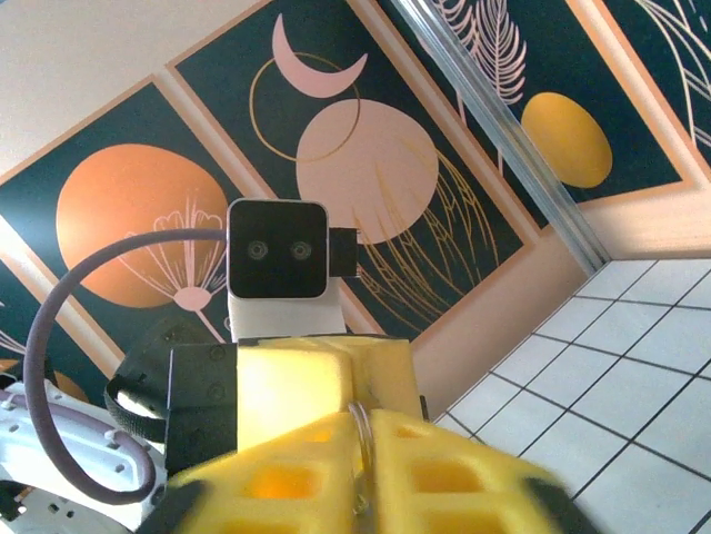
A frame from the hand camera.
| camera range to the surface at (421, 223) | 78.4 cm |
| closest to lens, the surface at (478, 461) or the surface at (110, 189) | The surface at (478, 461) |
| more distant of the surface at (209, 447) / the surface at (71, 250) | The surface at (71, 250) |
